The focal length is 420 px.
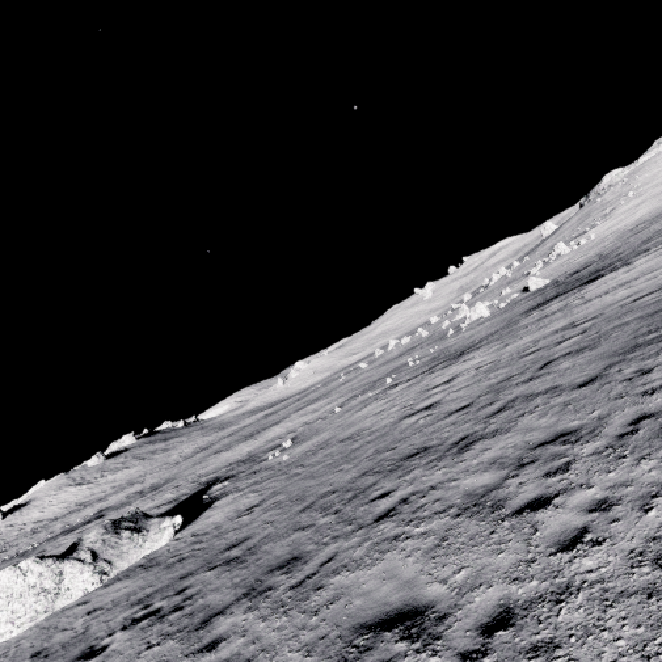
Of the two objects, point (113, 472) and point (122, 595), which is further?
point (113, 472)

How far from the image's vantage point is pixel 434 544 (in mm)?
6161

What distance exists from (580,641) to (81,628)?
1400cm

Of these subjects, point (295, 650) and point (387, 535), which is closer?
point (295, 650)

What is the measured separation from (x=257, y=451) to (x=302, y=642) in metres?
26.5

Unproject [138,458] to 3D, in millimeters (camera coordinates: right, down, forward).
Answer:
(-36214, 24338, 81167)

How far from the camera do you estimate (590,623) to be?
11.7 feet

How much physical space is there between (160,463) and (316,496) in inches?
2448

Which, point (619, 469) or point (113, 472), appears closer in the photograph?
point (619, 469)

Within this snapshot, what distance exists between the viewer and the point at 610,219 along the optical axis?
1990 inches

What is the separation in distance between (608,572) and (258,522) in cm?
1101

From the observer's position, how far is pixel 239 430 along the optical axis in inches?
2304

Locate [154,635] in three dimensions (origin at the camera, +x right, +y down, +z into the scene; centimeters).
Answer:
(-370, 644, 892)

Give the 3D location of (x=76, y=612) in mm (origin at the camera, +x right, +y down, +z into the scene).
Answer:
(-8288, 9283, 14038)

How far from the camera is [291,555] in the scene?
890 centimetres

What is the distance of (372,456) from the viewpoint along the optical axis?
1287 cm

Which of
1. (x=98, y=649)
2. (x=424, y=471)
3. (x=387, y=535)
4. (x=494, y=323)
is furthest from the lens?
(x=494, y=323)

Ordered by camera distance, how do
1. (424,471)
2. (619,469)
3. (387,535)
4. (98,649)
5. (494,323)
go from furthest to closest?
(494,323), (98,649), (424,471), (387,535), (619,469)

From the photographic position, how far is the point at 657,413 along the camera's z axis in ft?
20.2

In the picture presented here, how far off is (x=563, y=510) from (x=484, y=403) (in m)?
6.58

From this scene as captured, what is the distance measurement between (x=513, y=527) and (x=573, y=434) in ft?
8.08

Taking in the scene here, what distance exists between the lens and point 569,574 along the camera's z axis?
421 cm

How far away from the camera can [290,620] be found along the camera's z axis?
6.41m
